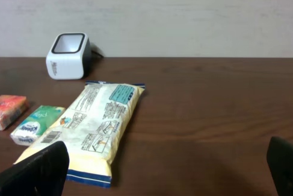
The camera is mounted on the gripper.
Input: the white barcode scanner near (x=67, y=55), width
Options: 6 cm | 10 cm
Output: 10 cm
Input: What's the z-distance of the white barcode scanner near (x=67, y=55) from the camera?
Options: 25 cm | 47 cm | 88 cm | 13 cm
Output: 47 cm
